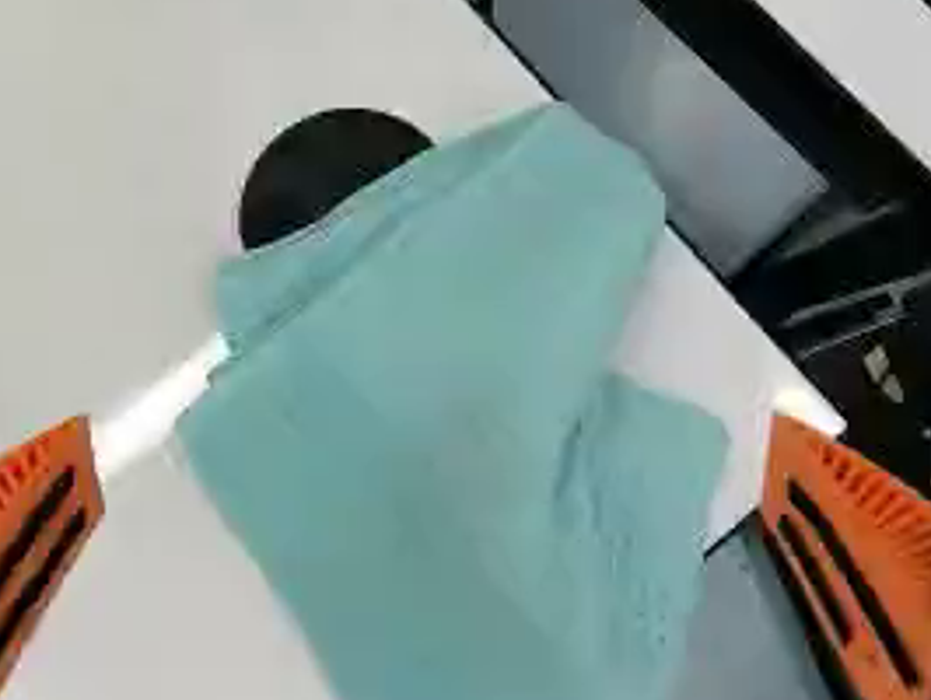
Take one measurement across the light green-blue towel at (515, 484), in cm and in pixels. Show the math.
True span ≈ 16.5 cm
Opposite edges: (287, 614), (677, 393)
Span in the image = √((677 - 287)² + (614 - 393)²) = 448 px
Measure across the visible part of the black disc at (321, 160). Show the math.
True span ≈ 7.4 cm
Opposite edges: (239, 215), (391, 115)
Span in the image = √((391 - 239)² + (215 - 115)²) = 182 px
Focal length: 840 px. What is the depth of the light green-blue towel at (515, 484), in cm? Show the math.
Distance from the camera = focal length × true span / span in the image = 840 × 16.5 / 448 = 30.9 cm
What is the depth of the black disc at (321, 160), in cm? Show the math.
Distance from the camera = focal length × true span / span in the image = 840 × 7.4 / 182 = 34.2 cm
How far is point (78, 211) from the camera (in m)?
0.34
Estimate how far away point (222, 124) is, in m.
0.35
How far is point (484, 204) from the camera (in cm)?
30.8
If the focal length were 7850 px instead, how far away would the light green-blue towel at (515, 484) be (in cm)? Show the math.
Distance from the camera = focal length × true span / span in the image = 7850 × 16.5 / 448 = 289.1 cm
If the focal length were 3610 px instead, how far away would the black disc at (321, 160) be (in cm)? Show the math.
Distance from the camera = focal length × true span / span in the image = 3610 × 7.4 / 182 = 146.8 cm
